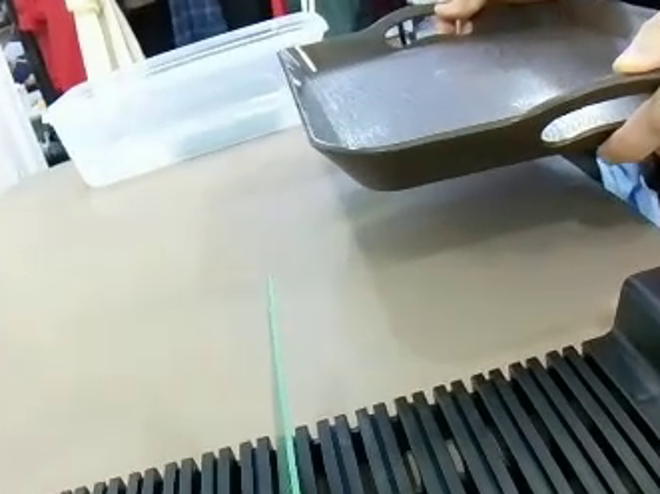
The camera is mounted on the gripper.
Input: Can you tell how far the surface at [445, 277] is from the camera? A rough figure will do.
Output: Its depth is about 16 inches.
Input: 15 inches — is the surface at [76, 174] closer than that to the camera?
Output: nope
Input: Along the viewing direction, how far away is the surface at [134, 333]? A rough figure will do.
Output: Depth: 17 inches.
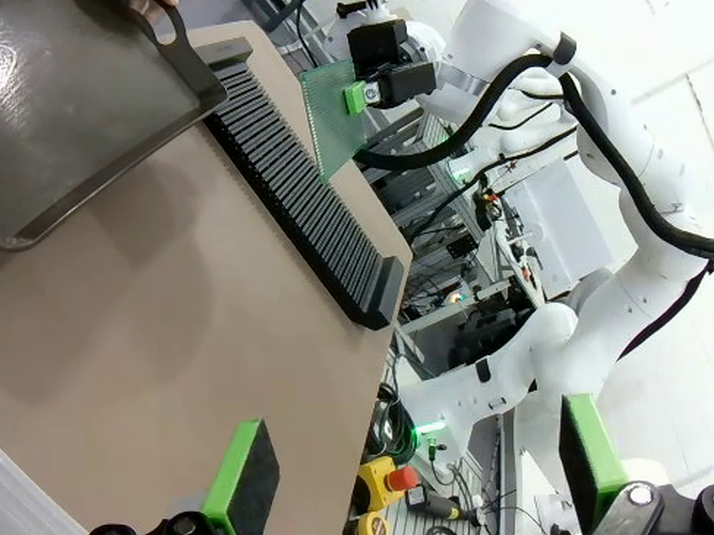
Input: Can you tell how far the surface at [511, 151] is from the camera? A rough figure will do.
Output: Its depth is about 96 inches.
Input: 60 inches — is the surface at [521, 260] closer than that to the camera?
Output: nope
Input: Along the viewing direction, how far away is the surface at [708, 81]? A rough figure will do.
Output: Depth: 132 inches.
